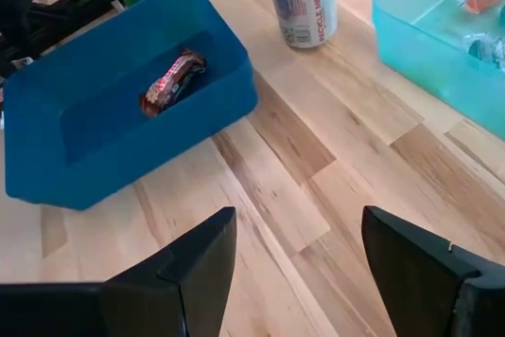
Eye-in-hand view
In the gripper's frame, what's the up/down move from the current aim to the dark brown candy bar near x=160, y=97, in metres?
Answer:
Roughly 0.009 m up.
Determine the vertical component, in the gripper camera image, of the teal basket near x=502, y=110's offset from the gripper's pointing line. (in metres)
Answer:
Target offset 0.014 m up.
Do I correct left or right to get aligned with the teal basket near x=502, y=110?
Answer:
right
Would moving the gripper 0.092 m in its pointing direction leave it still before the teal basket near x=502, y=110? (yes/no)
Answer:
yes
